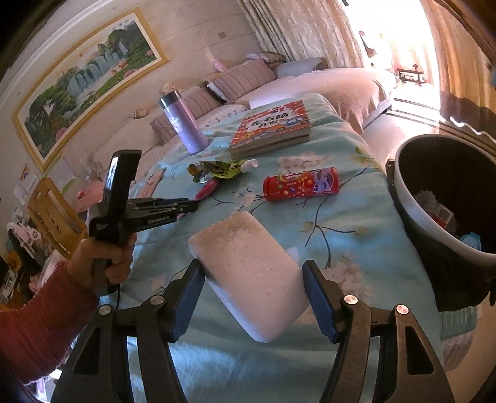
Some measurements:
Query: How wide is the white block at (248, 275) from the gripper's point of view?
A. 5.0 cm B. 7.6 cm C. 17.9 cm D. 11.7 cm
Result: A. 5.0 cm
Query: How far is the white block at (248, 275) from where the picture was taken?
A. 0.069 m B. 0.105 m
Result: B. 0.105 m
